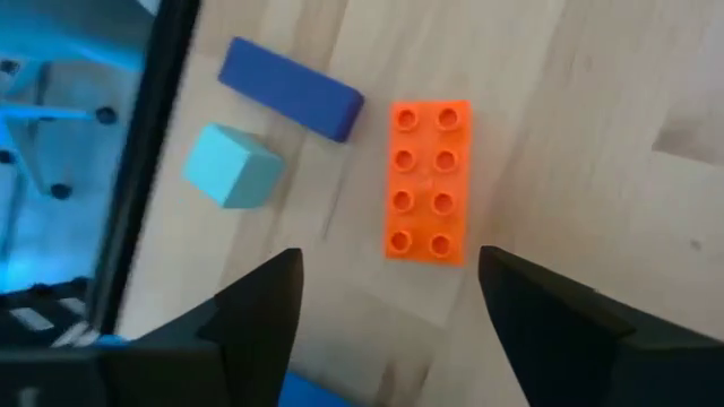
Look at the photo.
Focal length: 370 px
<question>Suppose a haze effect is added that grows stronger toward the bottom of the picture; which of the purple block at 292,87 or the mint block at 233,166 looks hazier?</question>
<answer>the mint block</answer>
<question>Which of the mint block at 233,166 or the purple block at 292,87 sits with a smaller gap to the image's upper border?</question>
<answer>the purple block</answer>
